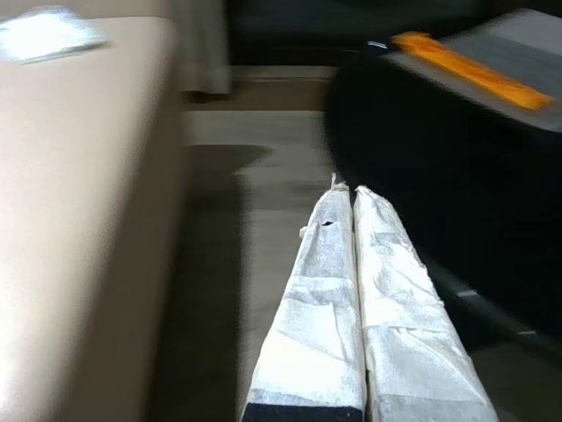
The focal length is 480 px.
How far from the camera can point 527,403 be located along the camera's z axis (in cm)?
75.9

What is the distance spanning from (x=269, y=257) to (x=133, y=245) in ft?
1.59

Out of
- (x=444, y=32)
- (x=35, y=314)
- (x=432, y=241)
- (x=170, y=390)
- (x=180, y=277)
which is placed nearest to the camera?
(x=35, y=314)

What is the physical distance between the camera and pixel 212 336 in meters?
0.88

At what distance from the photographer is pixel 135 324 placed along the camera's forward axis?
0.58 metres

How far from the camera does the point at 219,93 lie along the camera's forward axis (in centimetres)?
166.2

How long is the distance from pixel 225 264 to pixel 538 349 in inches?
29.12

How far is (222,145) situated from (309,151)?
25.4 cm

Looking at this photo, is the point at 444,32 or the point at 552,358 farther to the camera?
the point at 444,32

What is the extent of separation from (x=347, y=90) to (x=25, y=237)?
45.5 centimetres

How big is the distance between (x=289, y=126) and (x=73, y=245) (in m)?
1.08

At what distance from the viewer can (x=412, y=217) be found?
1.541ft

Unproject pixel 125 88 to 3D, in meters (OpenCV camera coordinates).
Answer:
(-0.220, -0.173, 0.690)

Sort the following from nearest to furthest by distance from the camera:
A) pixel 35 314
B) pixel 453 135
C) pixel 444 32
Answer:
pixel 35 314
pixel 453 135
pixel 444 32

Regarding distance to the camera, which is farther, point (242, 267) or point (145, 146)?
point (242, 267)

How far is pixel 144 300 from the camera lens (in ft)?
2.06

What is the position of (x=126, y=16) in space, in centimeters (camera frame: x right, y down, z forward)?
(-28.4, -35.9, 90.5)

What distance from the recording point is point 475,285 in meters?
0.40

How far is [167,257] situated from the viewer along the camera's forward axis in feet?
2.54

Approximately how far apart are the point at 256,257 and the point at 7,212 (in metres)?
0.60

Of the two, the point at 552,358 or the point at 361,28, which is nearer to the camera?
the point at 552,358

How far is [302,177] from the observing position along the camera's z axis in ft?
4.14

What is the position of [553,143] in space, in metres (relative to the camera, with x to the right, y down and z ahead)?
(0.345, -0.085, 0.585)
